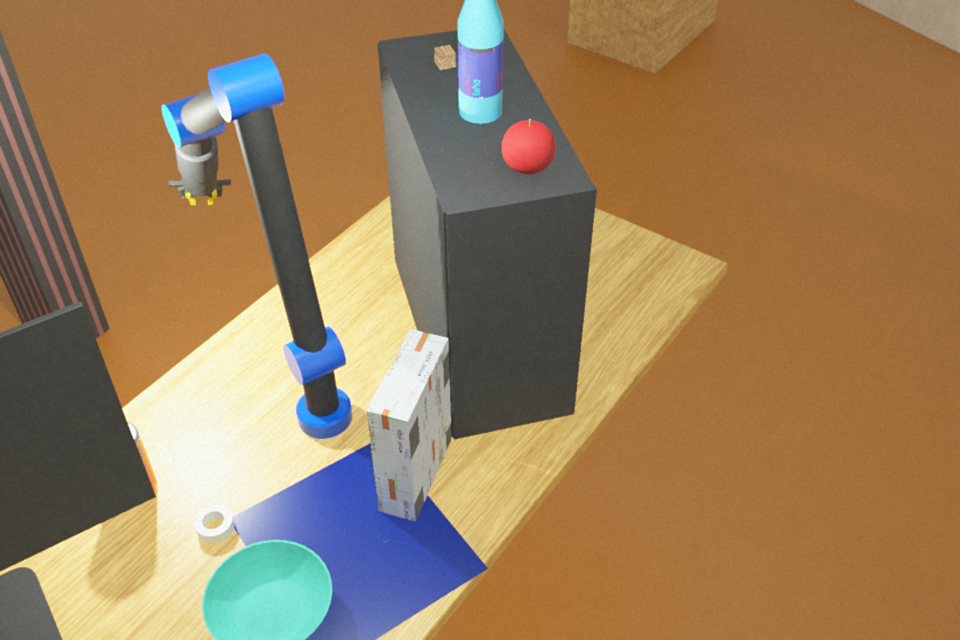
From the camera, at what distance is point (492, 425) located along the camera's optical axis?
1.579m

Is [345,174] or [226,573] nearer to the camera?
[226,573]

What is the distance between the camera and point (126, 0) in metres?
3.898

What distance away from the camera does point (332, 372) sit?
1521 mm

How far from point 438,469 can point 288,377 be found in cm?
31.5

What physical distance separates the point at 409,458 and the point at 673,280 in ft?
2.291

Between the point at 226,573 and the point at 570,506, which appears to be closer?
the point at 226,573

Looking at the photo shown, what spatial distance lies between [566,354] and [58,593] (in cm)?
78.5

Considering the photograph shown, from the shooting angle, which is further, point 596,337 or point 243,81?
point 596,337

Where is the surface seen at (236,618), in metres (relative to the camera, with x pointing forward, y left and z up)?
(1.357, 0.326, -0.399)

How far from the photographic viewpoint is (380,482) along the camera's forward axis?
1.429 metres

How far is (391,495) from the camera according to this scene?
4.735 ft

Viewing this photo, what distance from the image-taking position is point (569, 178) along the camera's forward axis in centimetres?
131.7

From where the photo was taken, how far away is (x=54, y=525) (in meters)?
1.276

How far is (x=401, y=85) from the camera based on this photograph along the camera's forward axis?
1.476 meters

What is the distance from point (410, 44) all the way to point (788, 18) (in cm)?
266.1

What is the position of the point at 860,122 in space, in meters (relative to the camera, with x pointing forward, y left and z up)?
(3.306, -1.240, 0.644)
